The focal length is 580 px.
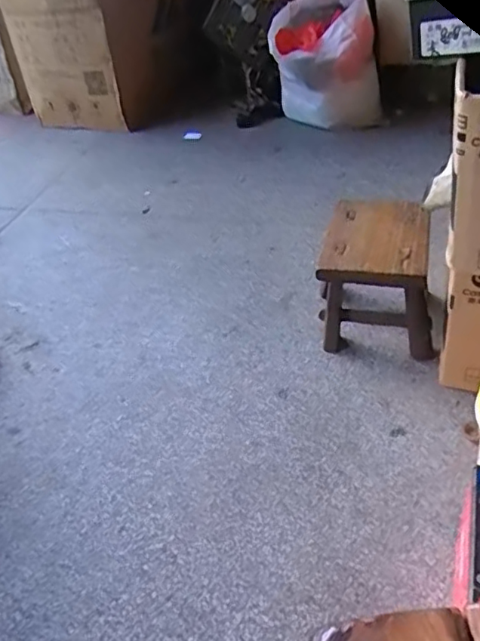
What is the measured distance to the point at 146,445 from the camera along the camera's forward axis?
903mm

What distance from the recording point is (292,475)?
0.835 m

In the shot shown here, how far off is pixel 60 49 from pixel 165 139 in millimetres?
453

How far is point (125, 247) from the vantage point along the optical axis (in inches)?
53.33

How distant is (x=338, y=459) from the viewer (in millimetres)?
847

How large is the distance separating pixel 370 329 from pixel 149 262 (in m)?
0.533

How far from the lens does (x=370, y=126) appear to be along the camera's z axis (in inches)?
67.10

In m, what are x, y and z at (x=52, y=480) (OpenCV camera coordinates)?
(-0.284, 0.242, 0.870)

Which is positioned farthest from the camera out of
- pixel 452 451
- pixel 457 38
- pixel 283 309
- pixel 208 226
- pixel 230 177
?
pixel 230 177

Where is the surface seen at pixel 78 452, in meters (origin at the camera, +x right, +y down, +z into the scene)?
(-0.255, 0.208, 0.906)

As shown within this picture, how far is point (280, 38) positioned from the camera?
64.40 inches

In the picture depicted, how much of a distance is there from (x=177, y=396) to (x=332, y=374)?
0.265 metres

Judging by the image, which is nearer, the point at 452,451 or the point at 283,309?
the point at 452,451

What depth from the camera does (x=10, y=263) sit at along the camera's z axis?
4.437 feet

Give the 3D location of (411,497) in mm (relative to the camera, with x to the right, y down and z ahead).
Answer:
(234, 242, 787)

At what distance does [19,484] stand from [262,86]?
146.0cm

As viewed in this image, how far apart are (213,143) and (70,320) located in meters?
0.866

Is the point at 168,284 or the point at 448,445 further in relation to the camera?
the point at 168,284

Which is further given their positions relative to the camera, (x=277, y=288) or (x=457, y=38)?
(x=277, y=288)

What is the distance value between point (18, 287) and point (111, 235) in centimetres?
25.8

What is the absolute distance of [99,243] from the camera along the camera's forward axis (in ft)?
4.545

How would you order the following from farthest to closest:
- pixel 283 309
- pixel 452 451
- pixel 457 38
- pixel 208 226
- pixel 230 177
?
1. pixel 230 177
2. pixel 208 226
3. pixel 283 309
4. pixel 452 451
5. pixel 457 38

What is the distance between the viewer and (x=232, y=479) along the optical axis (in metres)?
0.842
